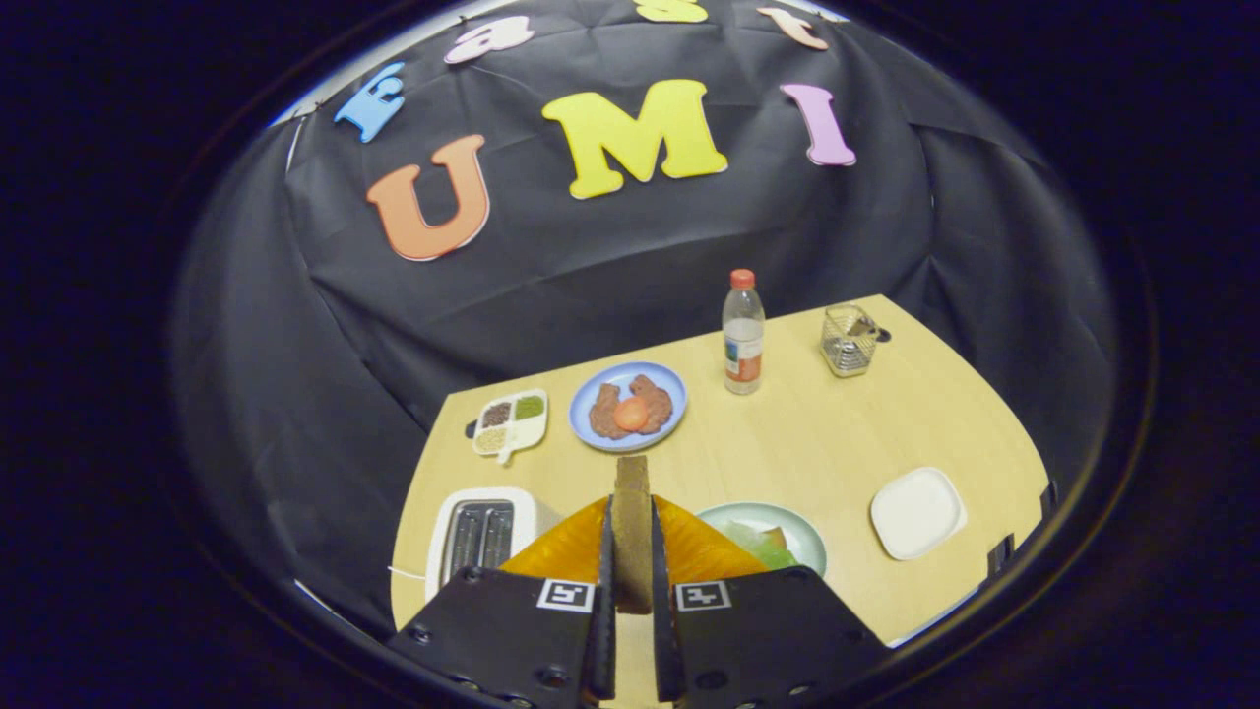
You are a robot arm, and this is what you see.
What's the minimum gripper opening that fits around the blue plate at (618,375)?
21.3 cm

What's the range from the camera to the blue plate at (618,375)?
61.8 cm

